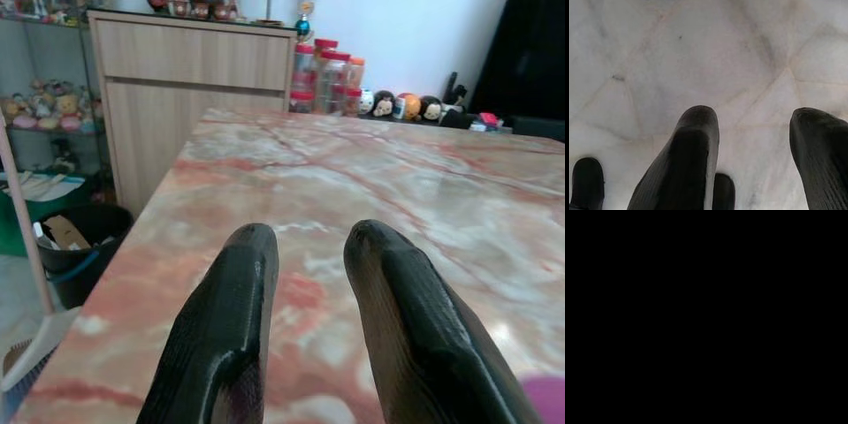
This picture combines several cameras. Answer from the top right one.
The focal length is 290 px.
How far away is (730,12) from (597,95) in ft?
1.257

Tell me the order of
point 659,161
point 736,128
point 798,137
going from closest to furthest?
point 659,161, point 798,137, point 736,128

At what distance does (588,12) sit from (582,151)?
0.349m

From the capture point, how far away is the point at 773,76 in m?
0.666

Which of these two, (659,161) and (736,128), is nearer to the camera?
(659,161)

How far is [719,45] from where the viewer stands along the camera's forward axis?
68.2 cm

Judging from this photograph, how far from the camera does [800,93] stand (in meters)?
0.658

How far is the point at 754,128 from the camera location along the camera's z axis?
65.5 cm

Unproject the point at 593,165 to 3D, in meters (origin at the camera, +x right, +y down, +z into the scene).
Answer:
(-0.262, 0.138, 0.656)

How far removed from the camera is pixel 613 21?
0.710m

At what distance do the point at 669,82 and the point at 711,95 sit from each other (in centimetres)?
10.7

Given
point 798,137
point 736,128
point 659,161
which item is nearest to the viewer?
point 659,161

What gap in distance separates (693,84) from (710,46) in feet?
0.334

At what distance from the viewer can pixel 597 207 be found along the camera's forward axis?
0.619 meters

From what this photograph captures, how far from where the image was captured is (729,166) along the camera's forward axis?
0.649 metres

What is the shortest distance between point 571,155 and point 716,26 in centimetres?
46.5

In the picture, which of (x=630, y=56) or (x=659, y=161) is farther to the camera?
(x=630, y=56)

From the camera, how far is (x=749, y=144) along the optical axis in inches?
25.65

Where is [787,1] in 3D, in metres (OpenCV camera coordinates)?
(0.194, -0.252, 0.683)

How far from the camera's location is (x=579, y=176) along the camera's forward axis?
0.632m

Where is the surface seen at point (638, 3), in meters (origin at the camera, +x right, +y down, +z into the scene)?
(-0.177, -0.257, 0.710)

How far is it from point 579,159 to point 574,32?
31.7 centimetres
